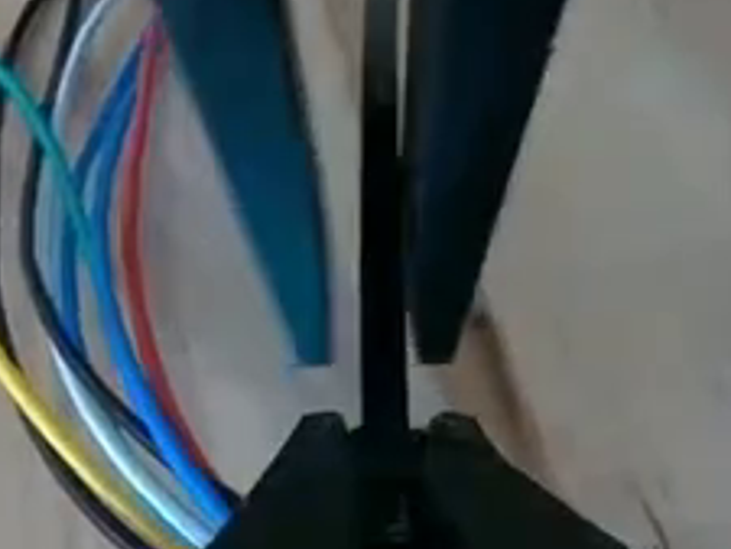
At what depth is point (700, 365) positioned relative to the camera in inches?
6.13

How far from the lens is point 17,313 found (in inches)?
6.67

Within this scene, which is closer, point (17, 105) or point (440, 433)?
point (440, 433)

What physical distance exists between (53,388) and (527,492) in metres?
0.098

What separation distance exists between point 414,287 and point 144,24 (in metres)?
0.105

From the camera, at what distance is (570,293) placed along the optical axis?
16.3 cm

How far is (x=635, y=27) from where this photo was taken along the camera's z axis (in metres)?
0.186

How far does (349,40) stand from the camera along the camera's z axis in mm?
190

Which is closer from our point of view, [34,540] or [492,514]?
[492,514]

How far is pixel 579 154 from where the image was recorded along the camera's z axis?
0.573ft

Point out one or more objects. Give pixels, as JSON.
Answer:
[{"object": "thin black zip tie", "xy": [381, 388]}]

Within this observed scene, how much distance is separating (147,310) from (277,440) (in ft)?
0.103

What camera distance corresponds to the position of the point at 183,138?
18.3 centimetres

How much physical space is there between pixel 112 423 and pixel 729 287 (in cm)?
9.5

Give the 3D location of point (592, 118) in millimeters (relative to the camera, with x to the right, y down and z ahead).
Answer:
(37, -26, 178)

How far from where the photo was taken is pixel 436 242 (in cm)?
11.3

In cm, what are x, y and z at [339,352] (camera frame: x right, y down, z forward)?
(-0.4, 1.2, 16.1)
